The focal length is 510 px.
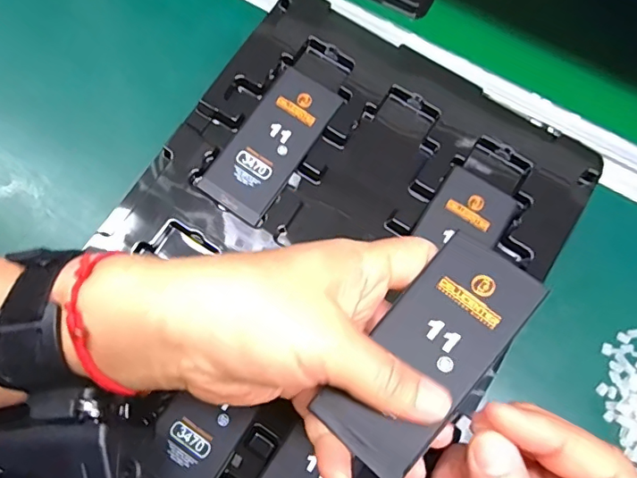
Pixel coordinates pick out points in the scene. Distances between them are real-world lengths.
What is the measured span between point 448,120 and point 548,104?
12.6 centimetres

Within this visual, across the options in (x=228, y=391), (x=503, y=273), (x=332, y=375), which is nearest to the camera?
(x=332, y=375)

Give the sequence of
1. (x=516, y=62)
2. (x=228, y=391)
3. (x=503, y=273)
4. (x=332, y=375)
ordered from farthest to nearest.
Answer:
1. (x=516, y=62)
2. (x=503, y=273)
3. (x=228, y=391)
4. (x=332, y=375)

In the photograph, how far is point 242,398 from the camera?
203 mm

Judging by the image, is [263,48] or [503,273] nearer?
[503,273]

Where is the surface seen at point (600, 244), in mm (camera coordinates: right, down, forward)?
(190, 4, 373)

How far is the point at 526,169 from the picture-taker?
322 mm

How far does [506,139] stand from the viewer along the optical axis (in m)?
0.33

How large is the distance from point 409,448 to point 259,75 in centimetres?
23.0

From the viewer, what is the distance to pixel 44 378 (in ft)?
0.63

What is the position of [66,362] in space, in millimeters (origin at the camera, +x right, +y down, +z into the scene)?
(-101, 49, 192)

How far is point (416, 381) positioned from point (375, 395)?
1.9 cm

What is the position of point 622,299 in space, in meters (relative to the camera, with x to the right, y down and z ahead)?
(0.201, 0.041, 0.369)

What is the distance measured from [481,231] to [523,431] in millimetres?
144

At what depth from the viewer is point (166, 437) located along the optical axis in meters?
0.26

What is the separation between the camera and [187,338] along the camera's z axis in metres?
0.18

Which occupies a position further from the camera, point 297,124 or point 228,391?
point 297,124

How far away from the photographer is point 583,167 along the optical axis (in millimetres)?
322

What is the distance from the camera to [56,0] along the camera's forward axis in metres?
0.39

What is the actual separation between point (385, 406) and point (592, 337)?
23.3cm

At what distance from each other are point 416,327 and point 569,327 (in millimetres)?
191

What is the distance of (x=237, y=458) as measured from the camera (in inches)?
10.39

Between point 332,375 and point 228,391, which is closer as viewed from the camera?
point 332,375
